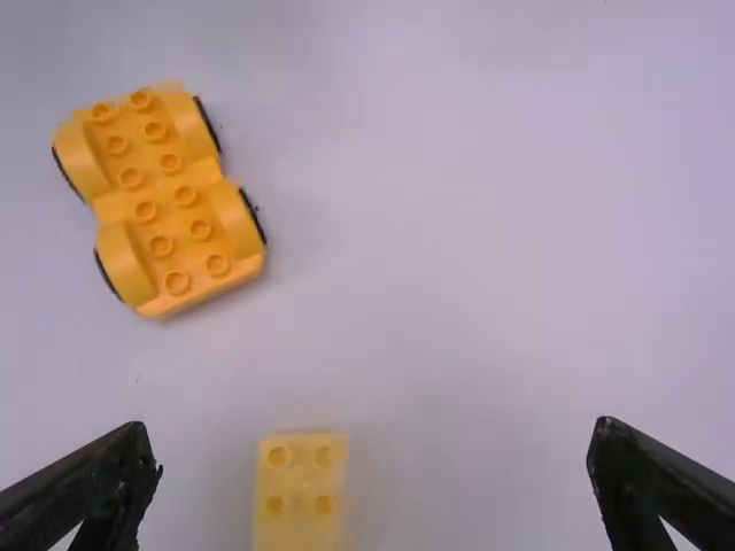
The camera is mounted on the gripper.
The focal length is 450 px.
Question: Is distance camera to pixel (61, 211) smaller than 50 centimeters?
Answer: Yes.

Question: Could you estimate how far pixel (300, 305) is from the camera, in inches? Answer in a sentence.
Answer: Pixel (300, 305) is at a depth of 7.7 inches.

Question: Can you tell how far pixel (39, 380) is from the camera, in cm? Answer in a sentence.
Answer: The z-distance from the camera to pixel (39, 380) is 17.5 centimeters.

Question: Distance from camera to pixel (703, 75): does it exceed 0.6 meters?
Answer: No.

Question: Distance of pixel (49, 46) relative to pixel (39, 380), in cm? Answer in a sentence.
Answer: A straight line from pixel (39, 380) to pixel (49, 46) would be 15.8 centimeters long.

